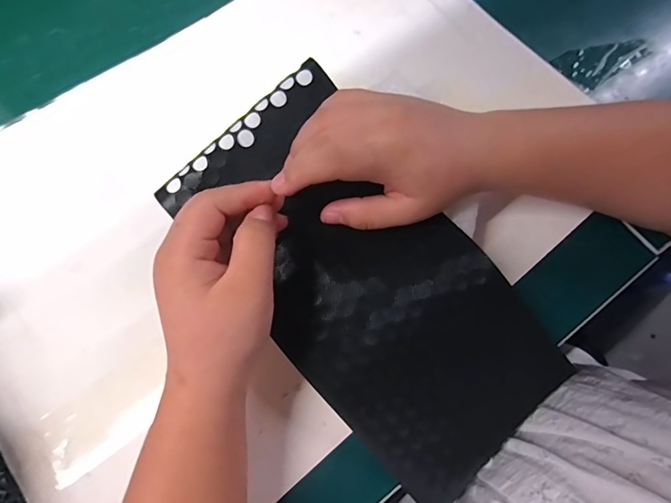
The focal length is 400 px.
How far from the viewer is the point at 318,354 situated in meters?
0.24

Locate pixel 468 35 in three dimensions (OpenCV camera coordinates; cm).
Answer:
(12.0, -19.5, 36.0)

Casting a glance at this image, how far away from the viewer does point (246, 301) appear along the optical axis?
19.8 centimetres

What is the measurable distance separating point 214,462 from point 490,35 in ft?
1.29

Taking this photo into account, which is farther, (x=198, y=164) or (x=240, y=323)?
(x=198, y=164)

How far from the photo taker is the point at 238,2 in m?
0.37

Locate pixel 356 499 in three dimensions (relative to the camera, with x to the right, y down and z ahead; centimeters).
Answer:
(1.3, 15.2, 24.3)

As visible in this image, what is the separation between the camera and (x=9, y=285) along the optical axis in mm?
291

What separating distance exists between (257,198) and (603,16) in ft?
1.23

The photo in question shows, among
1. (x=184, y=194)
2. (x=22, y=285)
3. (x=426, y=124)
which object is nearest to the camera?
(x=426, y=124)

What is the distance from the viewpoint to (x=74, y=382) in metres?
0.27

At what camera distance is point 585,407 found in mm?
252

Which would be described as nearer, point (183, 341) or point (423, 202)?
point (183, 341)

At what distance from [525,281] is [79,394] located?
31.4 cm

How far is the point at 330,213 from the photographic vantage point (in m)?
0.24

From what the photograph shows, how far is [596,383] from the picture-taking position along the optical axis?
10.77 inches

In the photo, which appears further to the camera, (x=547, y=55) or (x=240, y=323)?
(x=547, y=55)

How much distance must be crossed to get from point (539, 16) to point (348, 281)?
0.32m

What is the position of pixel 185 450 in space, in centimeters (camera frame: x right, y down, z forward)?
(-7.0, 9.4, 19.0)

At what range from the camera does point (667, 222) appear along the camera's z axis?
0.27 meters

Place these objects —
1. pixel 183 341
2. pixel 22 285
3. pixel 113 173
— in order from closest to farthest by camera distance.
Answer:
pixel 183 341, pixel 22 285, pixel 113 173

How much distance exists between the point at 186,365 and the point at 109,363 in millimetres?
113

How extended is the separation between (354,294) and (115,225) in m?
0.20
